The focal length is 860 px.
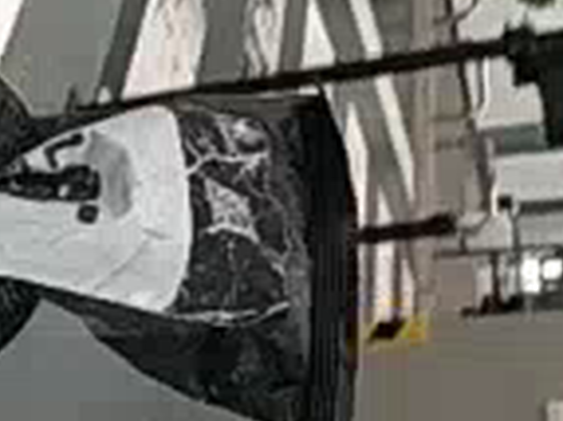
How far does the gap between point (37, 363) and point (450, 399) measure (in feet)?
3.413

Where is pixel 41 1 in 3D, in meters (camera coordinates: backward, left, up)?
(-2.143, 0.596, 0.519)

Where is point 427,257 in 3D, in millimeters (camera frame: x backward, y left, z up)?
(-7580, -1298, -422)

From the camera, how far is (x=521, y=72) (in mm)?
1939

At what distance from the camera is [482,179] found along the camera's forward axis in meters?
8.742

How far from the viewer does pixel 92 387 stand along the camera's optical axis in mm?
2170

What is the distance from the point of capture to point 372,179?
579.1 cm

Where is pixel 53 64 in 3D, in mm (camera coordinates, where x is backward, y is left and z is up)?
(-2163, 571, 366)

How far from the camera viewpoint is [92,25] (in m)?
2.384

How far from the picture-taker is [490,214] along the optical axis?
29.187 feet

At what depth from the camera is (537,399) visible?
2.149 metres

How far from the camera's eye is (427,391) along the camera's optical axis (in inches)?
88.71

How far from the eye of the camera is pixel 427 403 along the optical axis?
2233 millimetres
